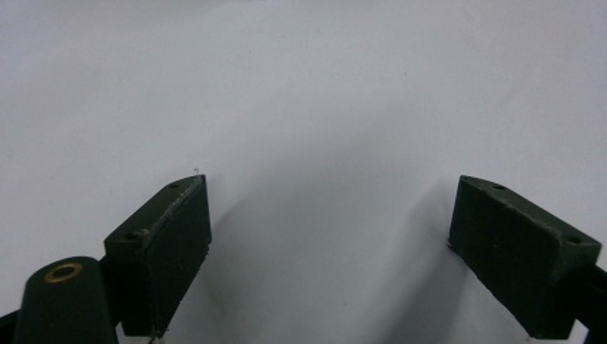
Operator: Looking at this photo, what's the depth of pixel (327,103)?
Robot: approximately 0.138 m
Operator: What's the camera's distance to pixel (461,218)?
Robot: approximately 0.089 m
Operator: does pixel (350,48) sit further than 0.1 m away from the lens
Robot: yes
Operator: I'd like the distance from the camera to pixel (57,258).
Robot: approximately 0.093 m
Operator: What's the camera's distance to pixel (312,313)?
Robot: approximately 0.100 m
